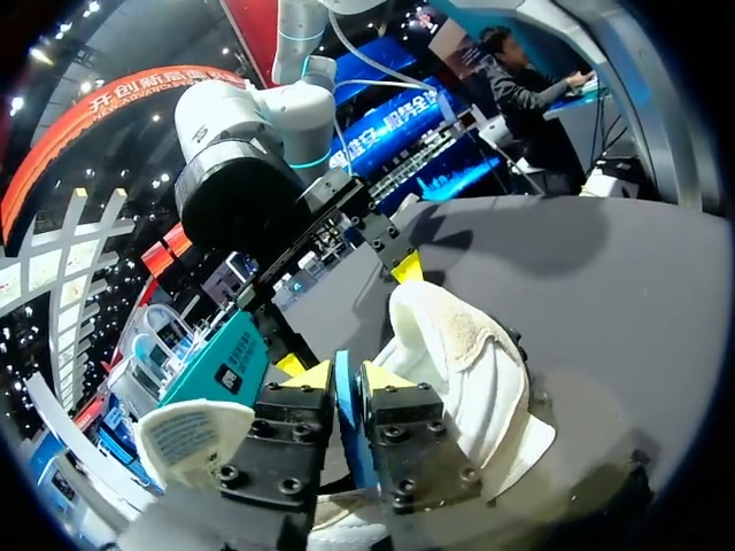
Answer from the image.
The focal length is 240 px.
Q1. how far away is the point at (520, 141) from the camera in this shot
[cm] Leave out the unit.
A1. 101.2

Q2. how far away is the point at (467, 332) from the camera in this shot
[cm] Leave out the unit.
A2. 7.8

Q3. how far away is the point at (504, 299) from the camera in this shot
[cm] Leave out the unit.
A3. 20.4

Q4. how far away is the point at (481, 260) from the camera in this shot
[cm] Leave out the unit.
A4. 28.1

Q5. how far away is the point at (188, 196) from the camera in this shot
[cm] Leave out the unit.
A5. 10.0

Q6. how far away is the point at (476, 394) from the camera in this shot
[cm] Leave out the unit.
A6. 7.0

